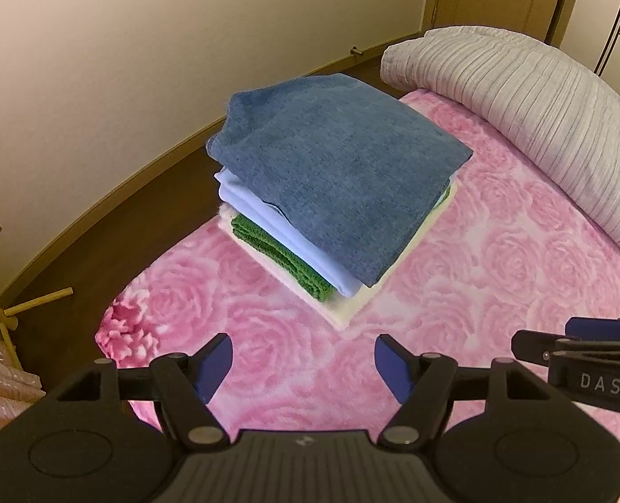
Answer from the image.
Q1. Work out how far the spot at x=31, y=192 is from the camera's viewpoint. [mm] A rough figure will do.
A1. 819 mm

Q2. What's the camera depth reading for the spot at x=552, y=378 (mm)? A rough figure will do.
A2. 135 mm

Q3. In three-dimensional space, how far apart are the spot at x=255, y=188 and the spot at x=516, y=165 (mm)? A rough figure will do.
A3. 548 mm

Q4. What's the distance to the spot at x=255, y=188 from the camera position (mm)? A rough figure will do.
A4. 344 mm

Q5. Using depth, how far is the spot at x=277, y=267 from the spot at x=465, y=142 (mm)? A rough figure will do.
A5. 460 mm

